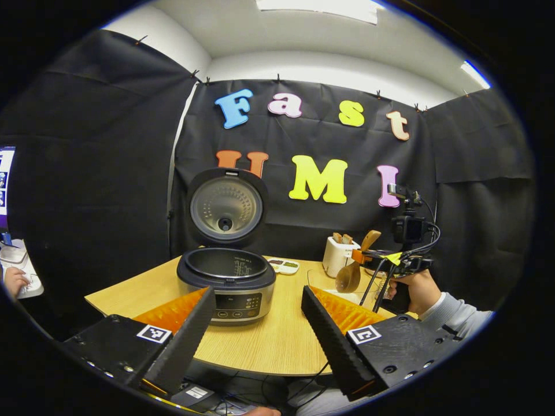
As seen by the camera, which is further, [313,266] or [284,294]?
[313,266]

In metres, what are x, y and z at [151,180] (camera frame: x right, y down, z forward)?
(-0.712, -0.183, 0.866)

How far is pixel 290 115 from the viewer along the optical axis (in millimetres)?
1021

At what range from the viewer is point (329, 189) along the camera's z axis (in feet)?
3.341

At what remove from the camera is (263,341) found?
29.1cm

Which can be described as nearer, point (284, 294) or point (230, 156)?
point (284, 294)

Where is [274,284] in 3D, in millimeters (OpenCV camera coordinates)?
(-5, 189, 371)

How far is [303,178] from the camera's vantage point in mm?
1025

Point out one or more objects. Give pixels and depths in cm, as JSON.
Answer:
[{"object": "rice cooker", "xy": [226, 284], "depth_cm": 31.8}, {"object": "wooden counter", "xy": [273, 341], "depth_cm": 29.4}]

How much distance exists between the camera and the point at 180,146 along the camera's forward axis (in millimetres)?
1003

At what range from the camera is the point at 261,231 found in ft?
1.752

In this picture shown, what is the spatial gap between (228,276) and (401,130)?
1.372 meters

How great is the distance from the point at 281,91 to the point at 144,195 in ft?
3.761

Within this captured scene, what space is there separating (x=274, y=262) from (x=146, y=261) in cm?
77.9

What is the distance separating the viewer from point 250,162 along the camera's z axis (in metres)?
1.031

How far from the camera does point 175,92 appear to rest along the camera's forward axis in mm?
826

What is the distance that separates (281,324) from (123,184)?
0.985 m

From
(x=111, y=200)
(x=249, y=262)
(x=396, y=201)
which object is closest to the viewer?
(x=249, y=262)
